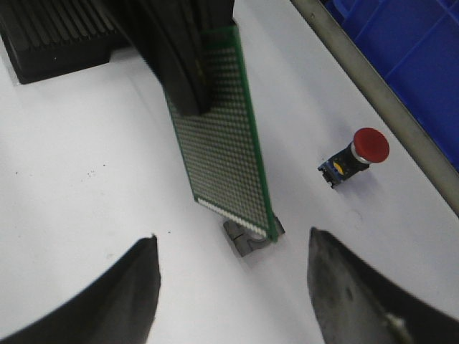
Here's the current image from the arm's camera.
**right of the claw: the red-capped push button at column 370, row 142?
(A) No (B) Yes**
B

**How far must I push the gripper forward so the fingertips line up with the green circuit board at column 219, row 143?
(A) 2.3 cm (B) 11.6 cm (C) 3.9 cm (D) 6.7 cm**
C

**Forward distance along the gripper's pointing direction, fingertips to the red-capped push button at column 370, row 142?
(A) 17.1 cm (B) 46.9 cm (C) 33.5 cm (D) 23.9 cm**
D

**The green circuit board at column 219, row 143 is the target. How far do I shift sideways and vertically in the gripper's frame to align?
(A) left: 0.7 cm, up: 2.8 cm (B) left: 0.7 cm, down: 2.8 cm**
A

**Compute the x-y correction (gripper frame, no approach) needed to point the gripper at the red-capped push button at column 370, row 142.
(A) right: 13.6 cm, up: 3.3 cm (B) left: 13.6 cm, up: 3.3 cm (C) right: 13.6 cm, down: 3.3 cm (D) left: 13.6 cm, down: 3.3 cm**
C

